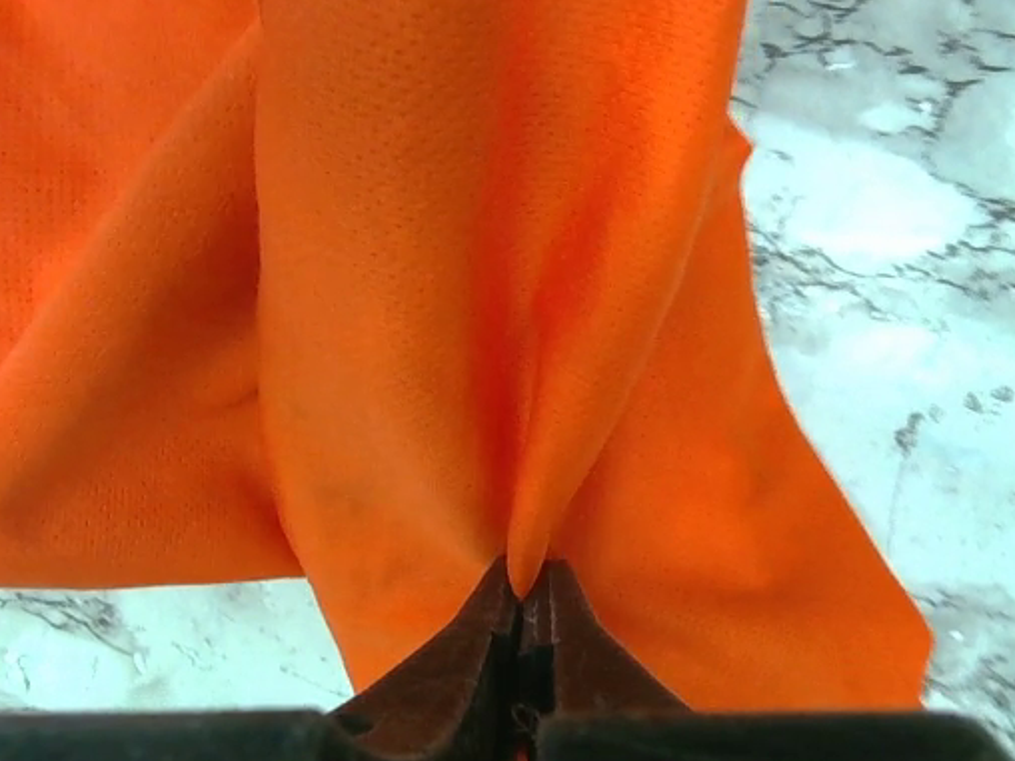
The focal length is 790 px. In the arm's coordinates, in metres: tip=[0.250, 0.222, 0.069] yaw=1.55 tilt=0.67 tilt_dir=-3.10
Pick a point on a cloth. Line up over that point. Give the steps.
Cloth: at (354, 292)
Where the gripper would land: (544, 502)
Offset right in the picture ≈ -0.025 m
Offset up in the picture ≈ 0.051 m
Picture right, in the arm's axes = (cos(yaw), sin(yaw)) = (cos(1.55), sin(1.55)) = (0.021, 1.000)
Picture up, in the arm's axes = (-sin(yaw), cos(yaw)) = (-1.000, 0.021)
Move = offset right · picture right + offset up · picture up = -0.025 · (0.021, 1.000) + 0.051 · (-1.000, 0.021) = (-0.052, -0.024) m
Goal = tip + move = (0.250, 0.222) + (-0.052, -0.024) = (0.198, 0.198) m
Length of the move = √((-0.052)² + (-0.024)²) = 0.057 m
Lined up before moving (within 0.02 m)? 0.057 ≥ 0.02, so no
